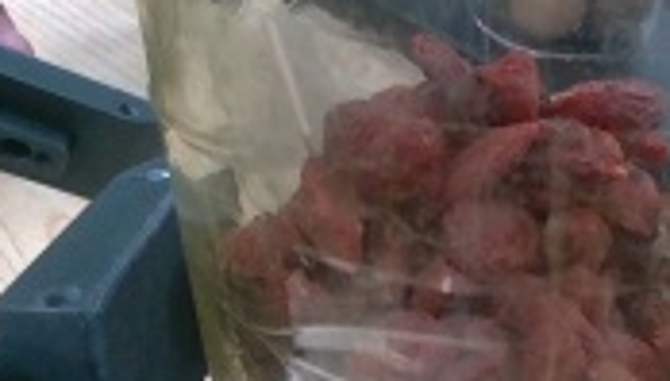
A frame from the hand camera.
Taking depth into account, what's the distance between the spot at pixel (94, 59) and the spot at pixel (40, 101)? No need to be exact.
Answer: 12 cm.
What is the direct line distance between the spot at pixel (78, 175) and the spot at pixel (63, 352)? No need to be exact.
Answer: 11 cm.
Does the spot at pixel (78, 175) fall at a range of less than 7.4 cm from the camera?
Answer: Nope.
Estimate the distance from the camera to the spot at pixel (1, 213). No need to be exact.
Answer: 22 cm.
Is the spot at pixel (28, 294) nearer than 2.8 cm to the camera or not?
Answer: Nope.
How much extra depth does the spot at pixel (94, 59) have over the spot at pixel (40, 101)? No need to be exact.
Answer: 12 cm.
